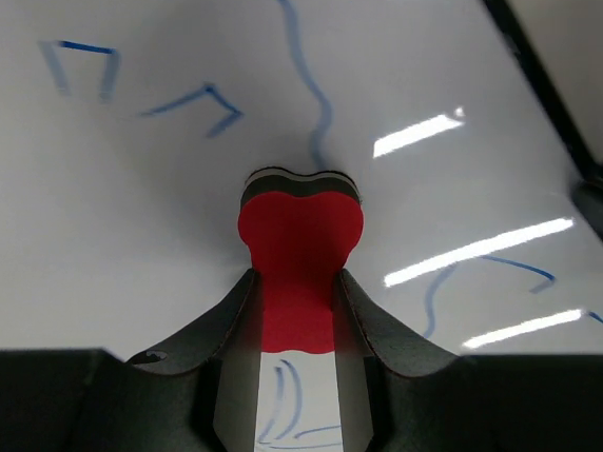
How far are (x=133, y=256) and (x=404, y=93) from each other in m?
0.115

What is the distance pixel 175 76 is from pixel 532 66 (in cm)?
10.5

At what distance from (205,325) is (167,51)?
0.078 metres

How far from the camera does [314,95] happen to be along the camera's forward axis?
125 millimetres

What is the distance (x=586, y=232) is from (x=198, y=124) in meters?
0.144

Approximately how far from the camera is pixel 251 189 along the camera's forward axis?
0.133 meters

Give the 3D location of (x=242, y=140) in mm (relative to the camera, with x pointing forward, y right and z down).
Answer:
(133, -19, -27)

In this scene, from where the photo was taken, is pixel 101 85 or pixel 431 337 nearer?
pixel 101 85

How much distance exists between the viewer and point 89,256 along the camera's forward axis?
161 millimetres

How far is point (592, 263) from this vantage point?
160 mm

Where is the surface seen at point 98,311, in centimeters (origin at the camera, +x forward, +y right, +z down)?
(17.9, -8.8, 3.7)

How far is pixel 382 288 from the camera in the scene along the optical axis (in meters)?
0.170

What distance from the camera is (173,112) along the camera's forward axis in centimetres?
12.8

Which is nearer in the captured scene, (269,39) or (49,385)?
(49,385)

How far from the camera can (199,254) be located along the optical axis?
16.0 centimetres

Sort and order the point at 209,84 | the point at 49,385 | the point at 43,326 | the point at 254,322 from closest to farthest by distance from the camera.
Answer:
the point at 49,385, the point at 254,322, the point at 209,84, the point at 43,326

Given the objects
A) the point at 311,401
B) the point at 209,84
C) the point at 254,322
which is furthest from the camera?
the point at 311,401

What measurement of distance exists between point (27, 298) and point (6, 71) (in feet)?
0.323

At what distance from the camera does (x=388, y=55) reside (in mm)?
118

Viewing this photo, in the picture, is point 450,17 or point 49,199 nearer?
point 450,17

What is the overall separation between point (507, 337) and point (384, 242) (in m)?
0.080

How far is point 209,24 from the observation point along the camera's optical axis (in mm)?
114

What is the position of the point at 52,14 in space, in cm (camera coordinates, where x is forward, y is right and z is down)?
(11.2, -6.8, -5.8)
